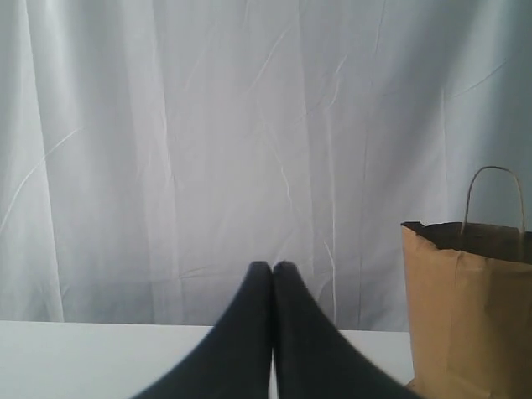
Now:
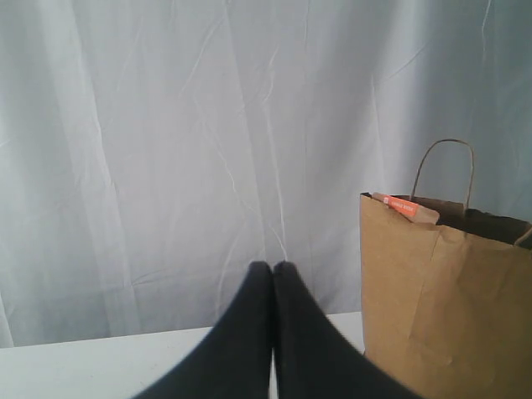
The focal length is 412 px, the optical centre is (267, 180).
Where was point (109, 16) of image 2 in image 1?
[185, 16]
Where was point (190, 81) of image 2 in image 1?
[255, 84]
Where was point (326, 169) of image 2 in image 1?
[385, 183]
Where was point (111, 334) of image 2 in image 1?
[154, 322]
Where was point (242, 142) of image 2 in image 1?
[300, 148]
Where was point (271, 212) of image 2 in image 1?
[323, 221]
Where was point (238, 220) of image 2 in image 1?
[289, 226]
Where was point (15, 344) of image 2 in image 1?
[65, 320]
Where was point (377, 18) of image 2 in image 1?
[454, 31]
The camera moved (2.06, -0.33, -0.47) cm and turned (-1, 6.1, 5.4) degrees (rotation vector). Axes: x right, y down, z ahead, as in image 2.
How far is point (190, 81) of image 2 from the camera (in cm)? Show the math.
In image 1: (255, 84)
Lens distortion: small
With the camera's turn undone = (255, 84) rotated by (1, -6.1, -5.4) degrees = (201, 79)
Shift in x = 201 - 190 = 11 px
Pixels from centre = 201 - 267 = -66 px
Depth = (focal length * move right - pixels from centre * move ahead) / shift = (412 * 2.06 - (-66) * (-0.47)) / 11 = (848.72 - 31.02) / 11 = 817.7 / 11 = 74.3 cm
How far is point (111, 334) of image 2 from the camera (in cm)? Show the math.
In image 1: (154, 322)
Lens distortion: small
With the camera's turn undone = (154, 322) rotated by (1, -6.1, -5.4) degrees = (120, 331)
Shift in x = 120 - 111 = 9 px, too small to triangulate
Depth by eye ≈ 82.8 cm
